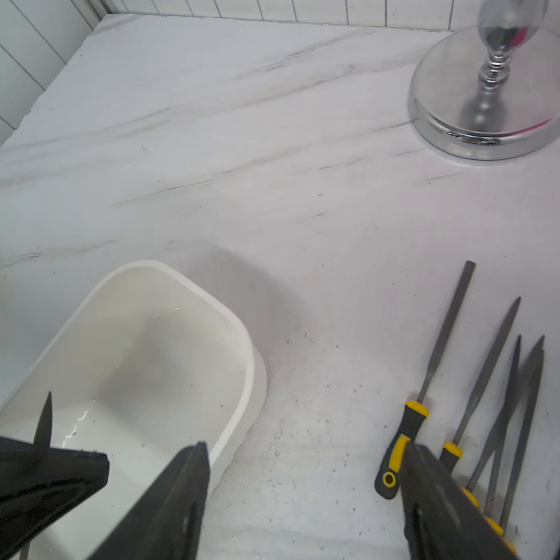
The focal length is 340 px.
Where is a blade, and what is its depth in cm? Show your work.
Position in the image: (512, 311)
Edge pixels: (456, 444), (516, 298)
Size in the image = √((516 - 456)² + (444 - 298)²) = 158 px
True size ≈ 11.5 cm
Depth = focal length × true size / size in the image = 340 × 11.5 / 158 = 24.7 cm
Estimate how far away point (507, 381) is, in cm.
25.0
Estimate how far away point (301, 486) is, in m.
0.252
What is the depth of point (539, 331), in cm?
25.9
